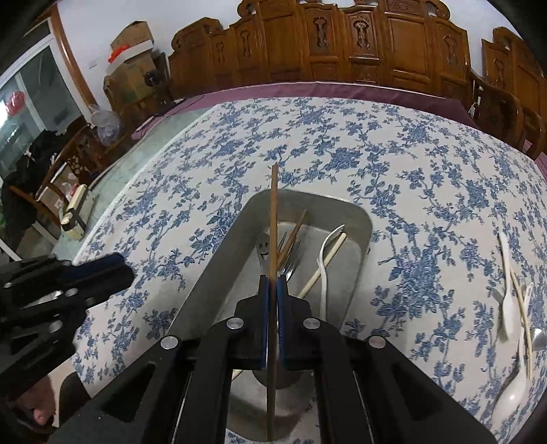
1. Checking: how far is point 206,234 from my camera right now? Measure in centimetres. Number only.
26.8
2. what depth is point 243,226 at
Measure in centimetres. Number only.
21.1
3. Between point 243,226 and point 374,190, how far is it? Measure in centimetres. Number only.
17.3
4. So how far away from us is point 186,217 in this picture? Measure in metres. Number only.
0.300
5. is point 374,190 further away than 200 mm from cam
yes
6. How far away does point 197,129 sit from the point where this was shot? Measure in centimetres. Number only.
51.2
